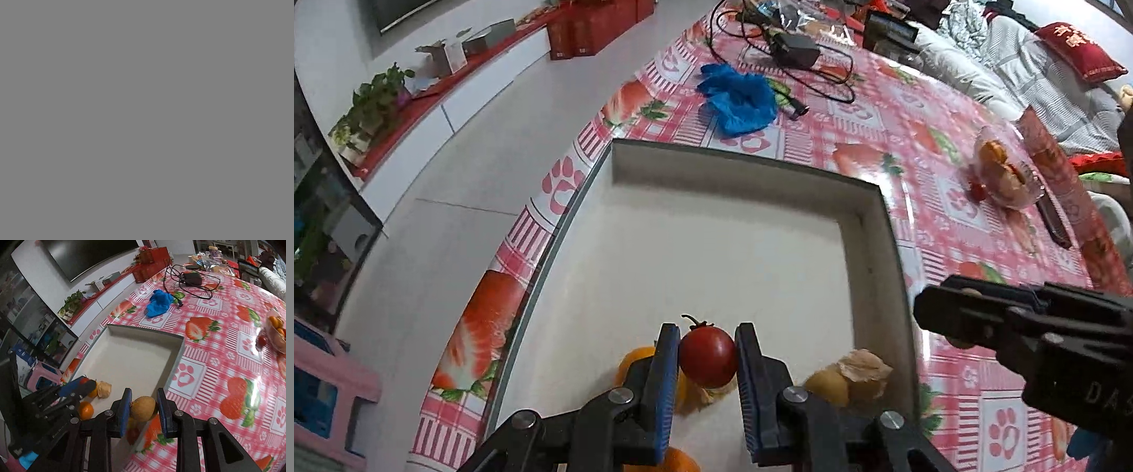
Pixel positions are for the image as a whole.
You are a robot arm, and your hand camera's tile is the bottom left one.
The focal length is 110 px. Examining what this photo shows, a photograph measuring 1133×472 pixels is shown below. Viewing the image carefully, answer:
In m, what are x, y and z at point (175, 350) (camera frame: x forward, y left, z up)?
(0.219, -0.065, 0.012)

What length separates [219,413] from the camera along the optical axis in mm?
133

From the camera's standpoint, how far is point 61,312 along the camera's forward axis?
1.181 meters

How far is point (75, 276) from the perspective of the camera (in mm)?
1109

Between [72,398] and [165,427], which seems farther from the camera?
[72,398]

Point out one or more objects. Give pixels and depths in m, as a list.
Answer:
- counter (217, 350): 0.191 m
- tan round fruit (143, 408): 0.096 m

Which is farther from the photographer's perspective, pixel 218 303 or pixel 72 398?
pixel 218 303

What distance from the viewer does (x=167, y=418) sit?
0.072 m

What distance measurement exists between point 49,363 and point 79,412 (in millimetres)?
1400

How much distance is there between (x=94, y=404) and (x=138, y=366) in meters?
0.126

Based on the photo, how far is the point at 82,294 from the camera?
1.312 metres

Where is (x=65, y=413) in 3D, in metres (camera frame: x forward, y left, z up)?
(0.093, 0.086, -0.062)

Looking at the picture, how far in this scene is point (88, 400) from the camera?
22.2cm

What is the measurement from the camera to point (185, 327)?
248 millimetres

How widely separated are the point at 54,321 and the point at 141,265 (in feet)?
6.123

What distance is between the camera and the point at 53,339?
1106mm

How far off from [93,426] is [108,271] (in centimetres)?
228.7

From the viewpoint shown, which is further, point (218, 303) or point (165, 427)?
point (218, 303)
